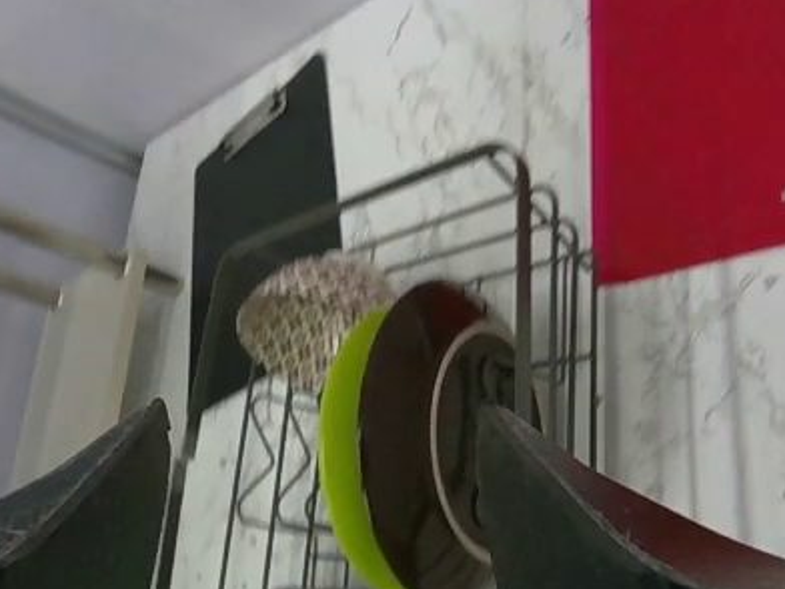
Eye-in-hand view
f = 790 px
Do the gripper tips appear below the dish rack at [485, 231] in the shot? yes
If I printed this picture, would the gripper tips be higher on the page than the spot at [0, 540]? yes
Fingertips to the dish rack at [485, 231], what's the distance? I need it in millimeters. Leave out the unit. 394
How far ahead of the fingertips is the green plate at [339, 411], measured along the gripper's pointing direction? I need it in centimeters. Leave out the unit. 11.5
